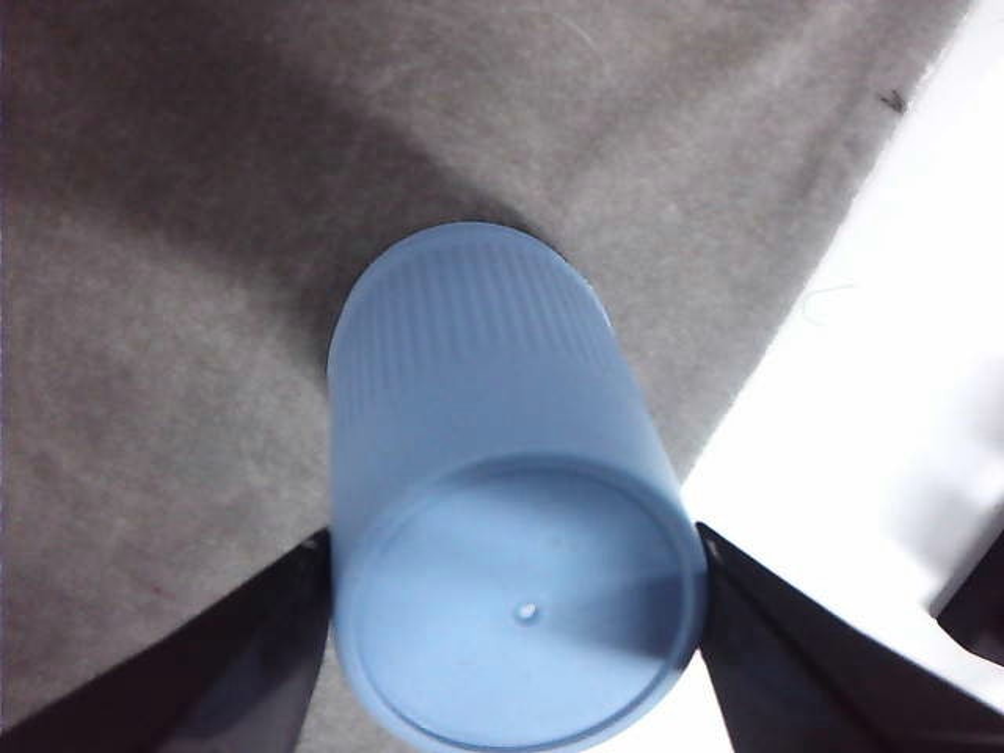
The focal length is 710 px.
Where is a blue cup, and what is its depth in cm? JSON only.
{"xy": [521, 557], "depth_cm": 10.3}
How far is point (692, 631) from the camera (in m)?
0.110
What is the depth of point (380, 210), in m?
0.208
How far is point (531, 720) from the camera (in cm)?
11.3
